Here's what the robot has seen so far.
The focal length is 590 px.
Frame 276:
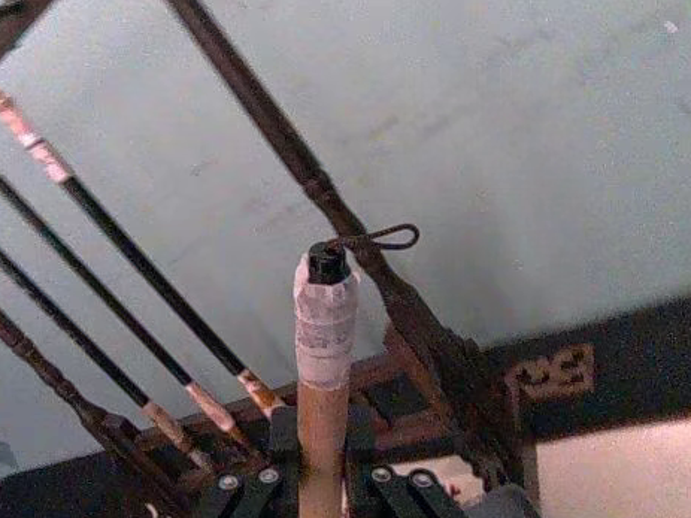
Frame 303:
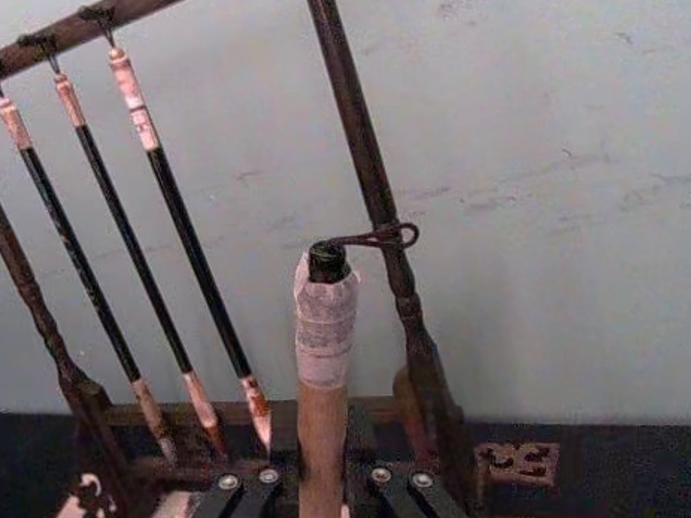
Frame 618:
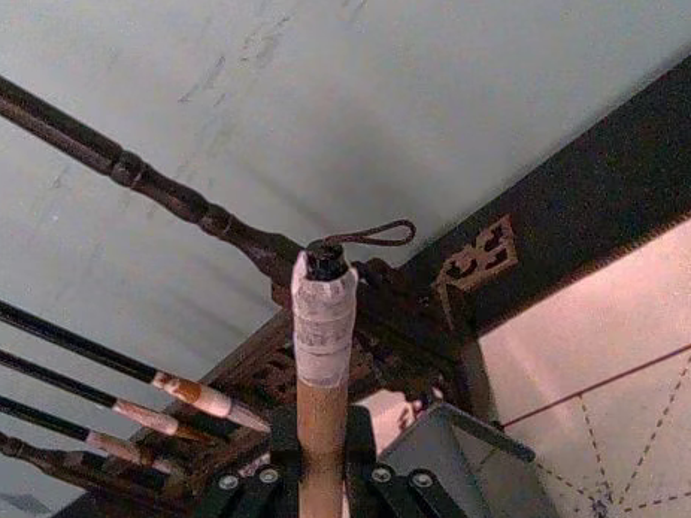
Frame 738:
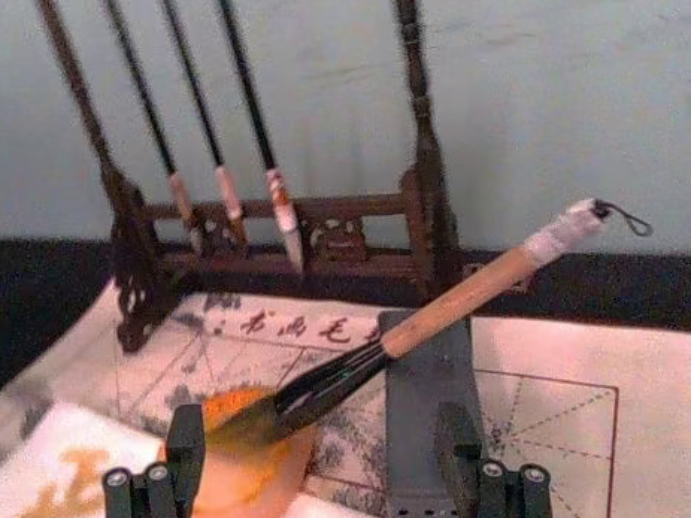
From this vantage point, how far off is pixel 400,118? approximately 466 millimetres
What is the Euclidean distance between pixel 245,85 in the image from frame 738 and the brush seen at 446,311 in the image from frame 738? approximately 182 millimetres
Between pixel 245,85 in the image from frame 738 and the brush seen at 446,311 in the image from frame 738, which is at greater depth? pixel 245,85 in the image from frame 738
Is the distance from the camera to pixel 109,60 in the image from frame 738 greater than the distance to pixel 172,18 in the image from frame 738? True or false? true
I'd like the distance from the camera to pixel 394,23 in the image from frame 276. approximately 314 millimetres
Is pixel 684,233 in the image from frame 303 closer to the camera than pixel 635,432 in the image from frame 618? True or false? false
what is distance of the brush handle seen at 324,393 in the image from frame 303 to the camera approximately 138 millimetres
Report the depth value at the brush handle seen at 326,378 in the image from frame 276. approximately 137 millimetres
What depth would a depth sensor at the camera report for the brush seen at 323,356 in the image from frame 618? approximately 140 millimetres
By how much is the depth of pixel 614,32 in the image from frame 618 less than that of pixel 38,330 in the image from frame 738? 244 millimetres
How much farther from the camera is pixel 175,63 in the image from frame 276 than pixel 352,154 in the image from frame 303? 97 millimetres
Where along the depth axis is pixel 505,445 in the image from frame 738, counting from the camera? approximately 323 millimetres
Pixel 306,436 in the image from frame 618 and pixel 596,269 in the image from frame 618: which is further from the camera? pixel 596,269 in the image from frame 618
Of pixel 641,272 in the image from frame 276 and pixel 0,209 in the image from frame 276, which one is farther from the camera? pixel 0,209 in the image from frame 276
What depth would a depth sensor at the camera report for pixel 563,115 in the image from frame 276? approximately 325 millimetres
